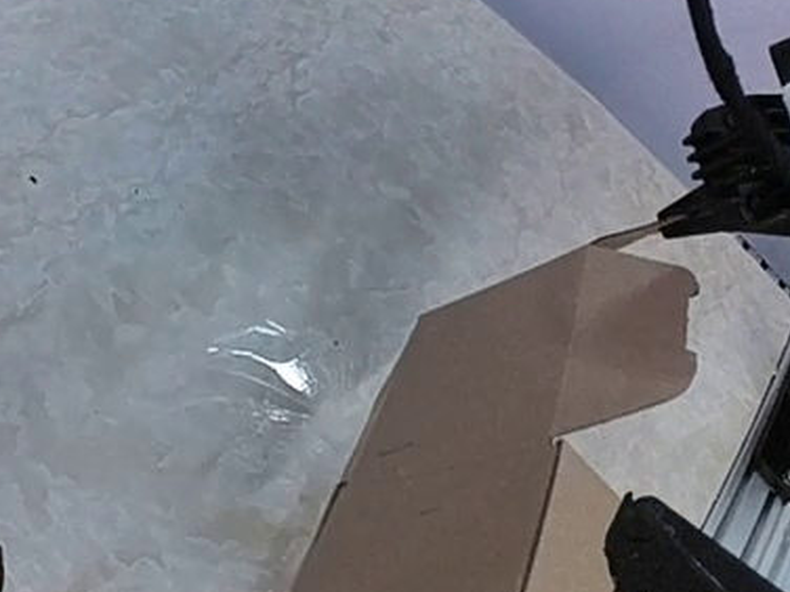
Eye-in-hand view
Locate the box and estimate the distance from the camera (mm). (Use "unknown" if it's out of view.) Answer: (454, 523), 246 millimeters
